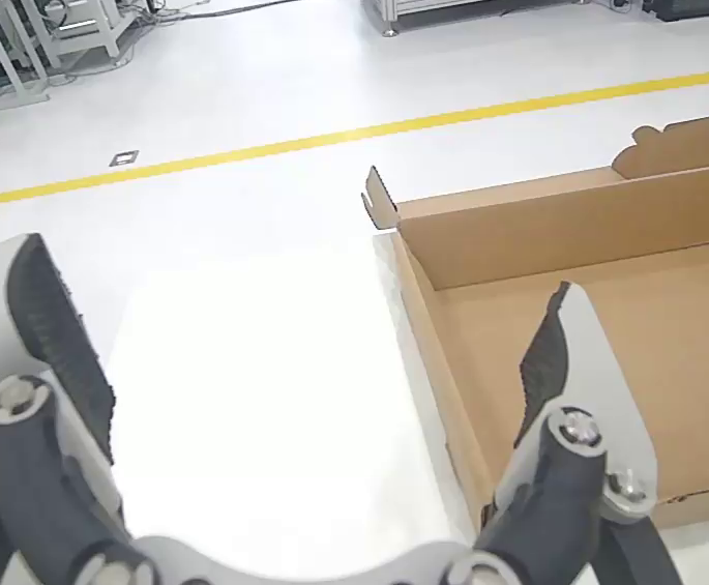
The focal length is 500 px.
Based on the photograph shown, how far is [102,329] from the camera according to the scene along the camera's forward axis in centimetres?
138.5

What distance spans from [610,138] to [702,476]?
1812 millimetres

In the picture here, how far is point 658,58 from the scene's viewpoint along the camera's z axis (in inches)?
87.58

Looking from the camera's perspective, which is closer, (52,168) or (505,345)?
(505,345)

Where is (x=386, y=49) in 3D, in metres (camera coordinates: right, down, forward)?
(0.179, -1.313, 2.619)

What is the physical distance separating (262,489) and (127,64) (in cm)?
353.0

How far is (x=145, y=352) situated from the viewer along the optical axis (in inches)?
15.82

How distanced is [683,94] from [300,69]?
1.731 m

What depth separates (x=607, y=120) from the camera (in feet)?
6.213

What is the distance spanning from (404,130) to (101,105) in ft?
5.929

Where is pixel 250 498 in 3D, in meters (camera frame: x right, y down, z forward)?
(-0.065, 0.130, 0.313)

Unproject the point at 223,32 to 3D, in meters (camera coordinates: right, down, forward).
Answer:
(-0.906, -1.812, 3.246)

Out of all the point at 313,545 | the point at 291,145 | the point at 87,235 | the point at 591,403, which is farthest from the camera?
the point at 291,145

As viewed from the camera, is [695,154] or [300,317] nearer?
[300,317]

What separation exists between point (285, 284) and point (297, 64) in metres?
2.535

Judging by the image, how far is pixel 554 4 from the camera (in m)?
2.800

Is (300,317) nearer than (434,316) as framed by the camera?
No

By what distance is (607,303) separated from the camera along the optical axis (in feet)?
1.297

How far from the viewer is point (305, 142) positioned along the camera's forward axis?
2.039 metres

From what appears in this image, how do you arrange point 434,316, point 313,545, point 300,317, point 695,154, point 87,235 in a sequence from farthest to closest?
point 87,235, point 695,154, point 300,317, point 434,316, point 313,545

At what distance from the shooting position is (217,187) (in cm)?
185.8

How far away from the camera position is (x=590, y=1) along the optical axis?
279.2 cm

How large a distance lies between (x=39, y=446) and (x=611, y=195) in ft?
1.403
